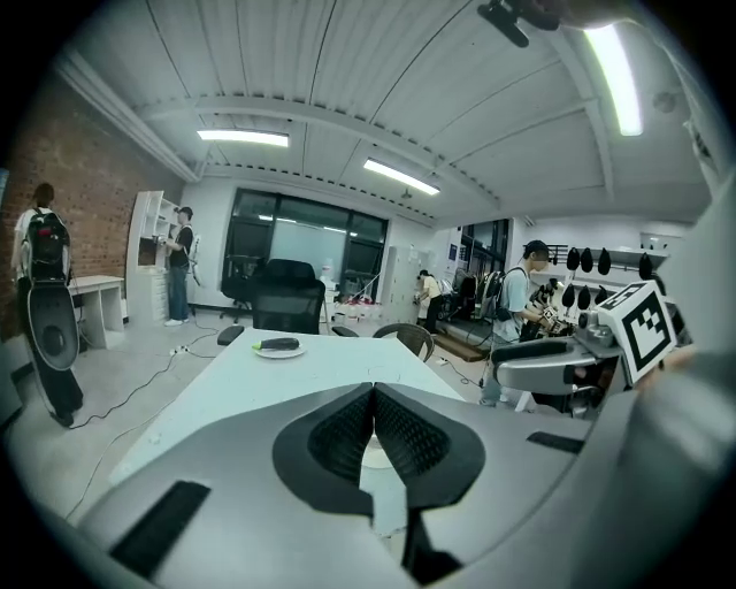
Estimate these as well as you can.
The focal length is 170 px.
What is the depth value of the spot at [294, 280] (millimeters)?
About 1087 mm from the camera.

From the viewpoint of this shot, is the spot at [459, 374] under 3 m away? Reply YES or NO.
YES

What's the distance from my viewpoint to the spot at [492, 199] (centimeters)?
It's about 246.3 cm away.

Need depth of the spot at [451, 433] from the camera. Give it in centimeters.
It's roughly 6.0 cm from the lens.

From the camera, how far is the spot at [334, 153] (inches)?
Approximately 87.0 in.

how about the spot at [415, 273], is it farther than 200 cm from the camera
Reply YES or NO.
YES

